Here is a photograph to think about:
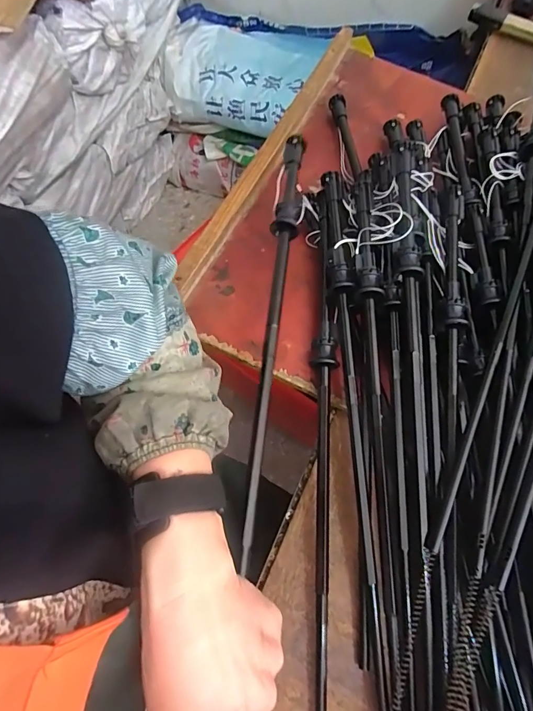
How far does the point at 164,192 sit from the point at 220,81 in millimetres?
422

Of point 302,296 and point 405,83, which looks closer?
point 302,296

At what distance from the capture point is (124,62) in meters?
1.015

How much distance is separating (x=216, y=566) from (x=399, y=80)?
0.670 m

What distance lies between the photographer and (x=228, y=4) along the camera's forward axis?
49.71 inches

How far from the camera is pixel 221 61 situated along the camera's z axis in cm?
121.2

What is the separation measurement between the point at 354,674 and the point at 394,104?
691 millimetres

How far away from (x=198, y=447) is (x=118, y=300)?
4.02 inches

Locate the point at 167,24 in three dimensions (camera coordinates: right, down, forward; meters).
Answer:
(-0.276, -0.932, 1.163)

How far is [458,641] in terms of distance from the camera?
0.291 m

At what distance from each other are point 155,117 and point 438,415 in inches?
48.96

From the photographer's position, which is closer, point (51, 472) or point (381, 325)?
point (51, 472)

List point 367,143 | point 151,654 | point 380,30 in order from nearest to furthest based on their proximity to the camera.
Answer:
point 151,654, point 367,143, point 380,30

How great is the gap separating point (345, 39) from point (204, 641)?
70.9 cm

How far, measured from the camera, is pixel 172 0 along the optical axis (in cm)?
112.7

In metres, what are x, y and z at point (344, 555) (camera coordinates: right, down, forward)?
(0.071, 0.180, 0.352)

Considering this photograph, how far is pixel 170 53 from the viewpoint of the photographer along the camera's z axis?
3.977 feet

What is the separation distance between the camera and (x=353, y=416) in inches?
14.23

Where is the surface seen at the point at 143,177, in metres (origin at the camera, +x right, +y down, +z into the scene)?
(-0.393, -0.569, 1.314)

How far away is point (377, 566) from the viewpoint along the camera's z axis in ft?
1.076

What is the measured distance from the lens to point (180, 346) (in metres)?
0.272

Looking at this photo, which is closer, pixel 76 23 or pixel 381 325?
pixel 381 325

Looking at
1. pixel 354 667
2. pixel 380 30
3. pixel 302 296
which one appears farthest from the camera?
pixel 380 30
